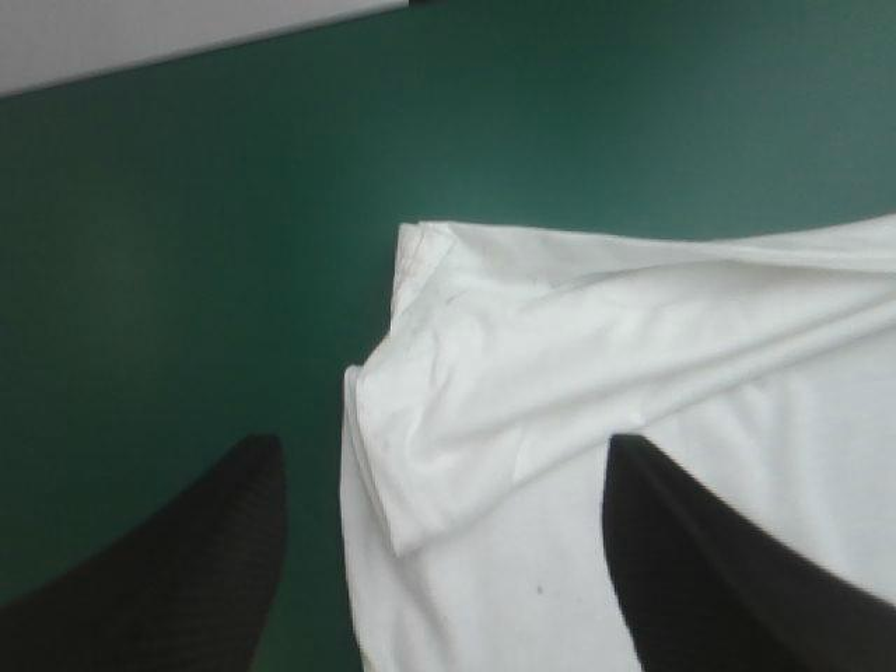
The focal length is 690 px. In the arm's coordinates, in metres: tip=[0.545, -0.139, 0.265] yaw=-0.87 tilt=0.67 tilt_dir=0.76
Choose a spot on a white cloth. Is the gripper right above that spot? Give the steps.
White cloth: at (536, 343)
Spot straight below the gripper: (472, 503)
Gap right in the picture ≈ 0.033 m
Gap up in the picture ≈ 0.068 m
Picture right, in the arm's axes = (cos(yaw), sin(yaw)) = (cos(-0.87), sin(-0.87)) = (0.645, -0.764)
Picture up, in the arm's axes = (-sin(yaw), cos(yaw)) = (0.764, 0.645)
Move = gap right × picture right + gap up × picture up = 0.033 × (0.645, -0.764) + 0.068 × (0.764, 0.645) = (0.073, 0.019) m
Target = tip + move = (0.545, -0.139) + (0.073, 0.019) = (0.618, -0.120) m
Distance to move = √(0.073² + 0.019²) = 0.075 m
Lined up (within 0.02 m)? 0.075 ≥ 0.02, so no
